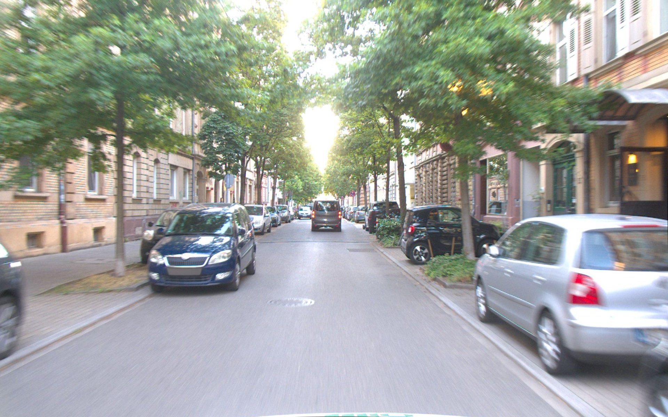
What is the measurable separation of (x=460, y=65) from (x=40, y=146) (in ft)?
25.7

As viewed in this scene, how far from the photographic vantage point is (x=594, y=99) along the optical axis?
11.6m

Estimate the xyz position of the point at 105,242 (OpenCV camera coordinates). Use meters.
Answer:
(-8.35, 1.25, 20.03)

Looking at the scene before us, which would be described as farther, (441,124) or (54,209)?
(54,209)

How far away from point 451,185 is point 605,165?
695 inches

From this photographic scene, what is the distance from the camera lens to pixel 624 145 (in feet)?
42.4

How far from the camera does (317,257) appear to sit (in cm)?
1754

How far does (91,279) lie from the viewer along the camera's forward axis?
11.8 meters

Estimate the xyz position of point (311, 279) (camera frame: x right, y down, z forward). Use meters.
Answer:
(-0.60, 1.56, 12.36)

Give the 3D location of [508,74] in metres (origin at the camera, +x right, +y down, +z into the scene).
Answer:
(3.38, -2.49, 11.25)

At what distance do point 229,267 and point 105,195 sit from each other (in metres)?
12.0

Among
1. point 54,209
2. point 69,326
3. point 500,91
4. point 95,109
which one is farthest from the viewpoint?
point 54,209

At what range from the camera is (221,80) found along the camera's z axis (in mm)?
11382

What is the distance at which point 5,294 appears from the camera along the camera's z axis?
565cm

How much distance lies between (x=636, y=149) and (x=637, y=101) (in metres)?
2.08

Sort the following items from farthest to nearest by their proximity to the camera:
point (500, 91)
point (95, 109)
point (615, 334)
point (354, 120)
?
point (354, 120) > point (95, 109) > point (500, 91) > point (615, 334)

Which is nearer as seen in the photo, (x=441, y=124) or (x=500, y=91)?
(x=500, y=91)

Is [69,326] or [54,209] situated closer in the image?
[69,326]

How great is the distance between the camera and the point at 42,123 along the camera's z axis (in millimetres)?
10155

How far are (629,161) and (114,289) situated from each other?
11.3 metres

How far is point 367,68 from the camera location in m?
9.58

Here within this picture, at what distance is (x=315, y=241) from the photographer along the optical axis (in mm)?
26162

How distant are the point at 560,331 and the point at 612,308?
0.52 m
